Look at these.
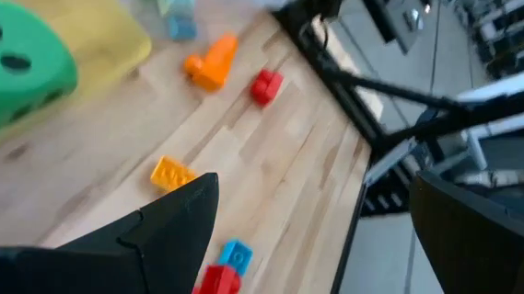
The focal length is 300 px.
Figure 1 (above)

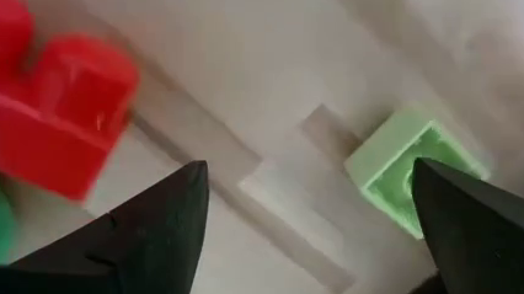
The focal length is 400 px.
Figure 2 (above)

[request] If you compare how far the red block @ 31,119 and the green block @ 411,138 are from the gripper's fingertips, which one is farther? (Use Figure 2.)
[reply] red block
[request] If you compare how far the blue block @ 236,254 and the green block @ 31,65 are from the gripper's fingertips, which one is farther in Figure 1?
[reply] blue block
